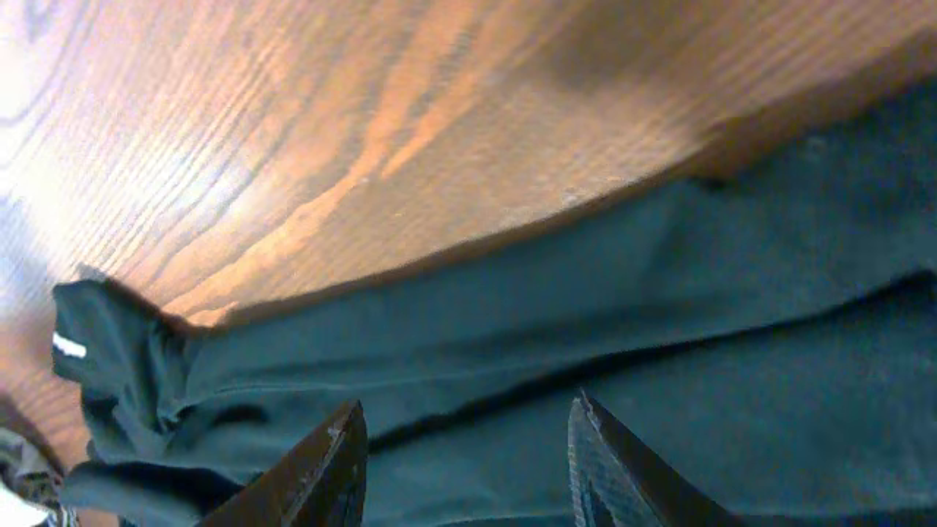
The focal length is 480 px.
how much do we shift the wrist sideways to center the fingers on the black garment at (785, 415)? Right by 0.111 metres.
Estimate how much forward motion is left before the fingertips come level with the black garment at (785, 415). 0.055 metres.
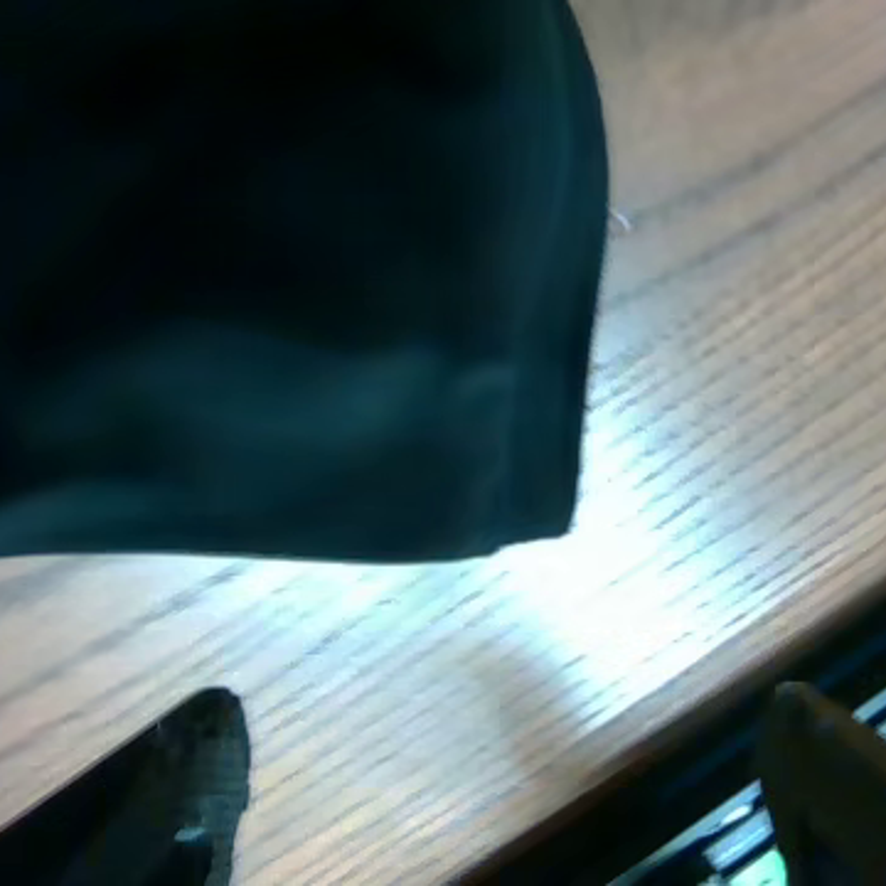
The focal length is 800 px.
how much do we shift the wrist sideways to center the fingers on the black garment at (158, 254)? Left by 0.047 metres.
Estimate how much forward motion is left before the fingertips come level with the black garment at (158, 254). 0.039 metres.
